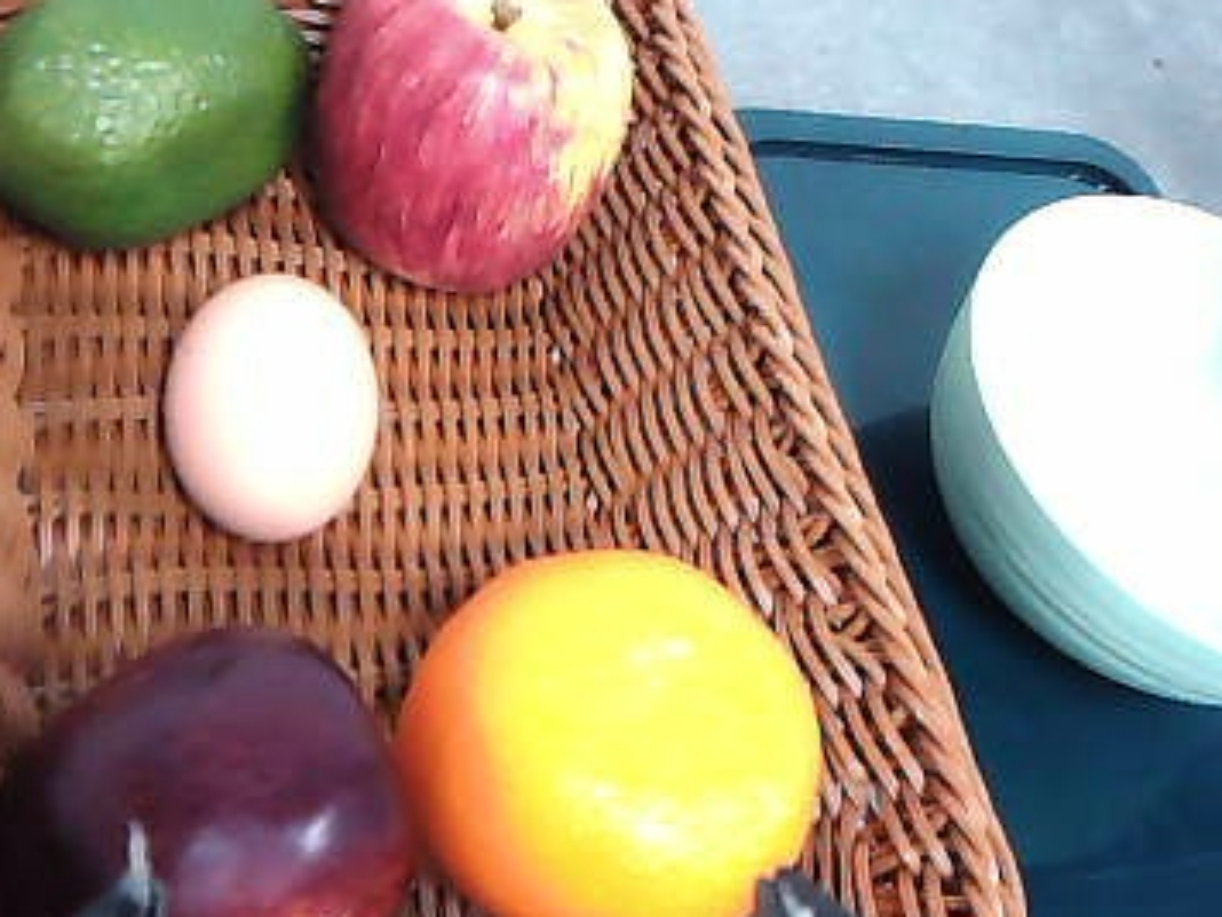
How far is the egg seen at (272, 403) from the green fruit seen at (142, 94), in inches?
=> 2.8 in
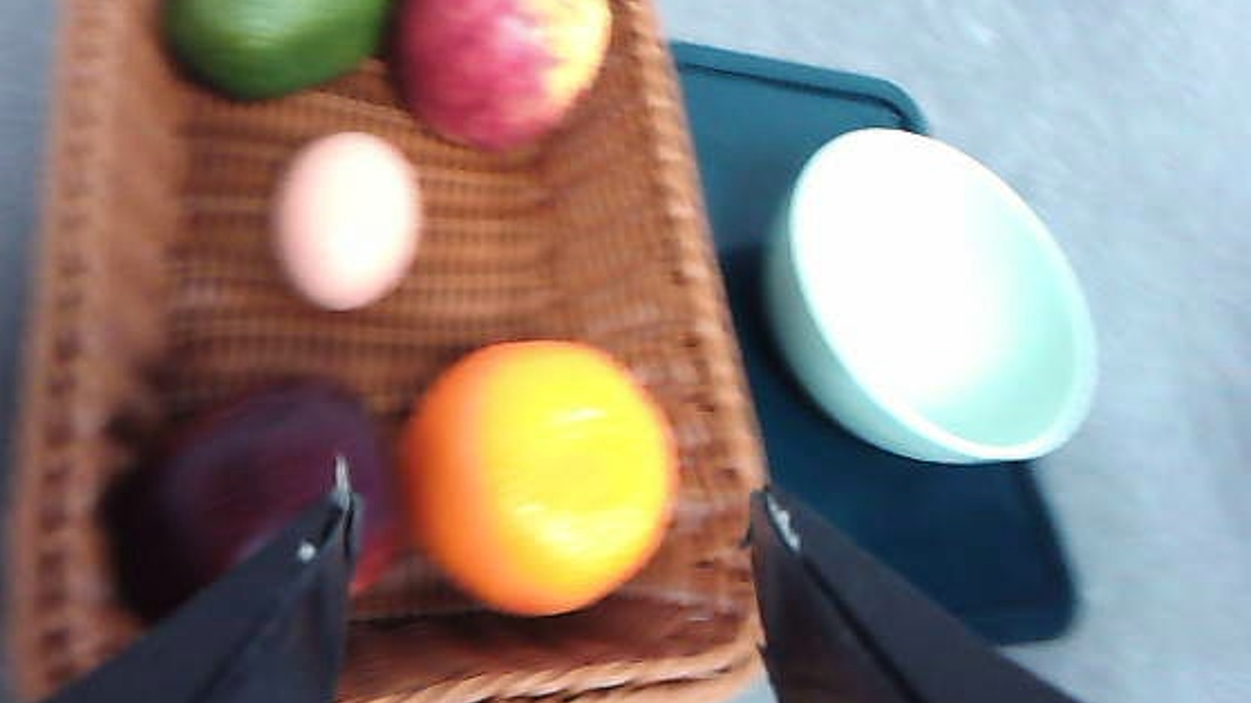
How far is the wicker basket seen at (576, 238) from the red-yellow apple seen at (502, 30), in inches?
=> 3.2 in
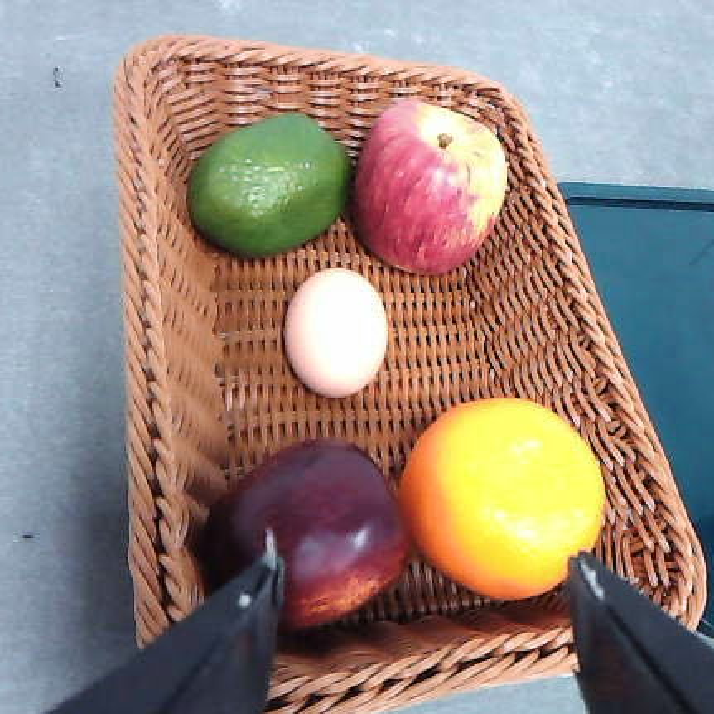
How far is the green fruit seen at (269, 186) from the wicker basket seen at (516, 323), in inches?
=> 5.1 in
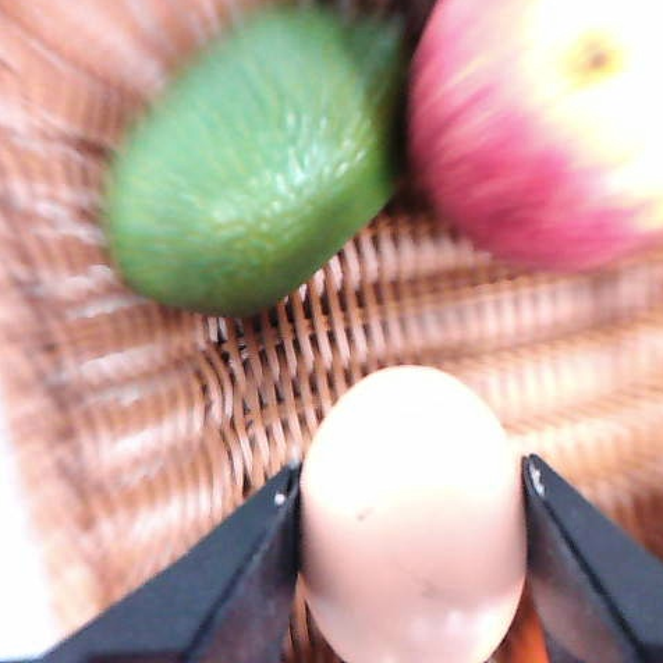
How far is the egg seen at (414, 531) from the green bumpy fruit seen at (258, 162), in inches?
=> 3.3 in
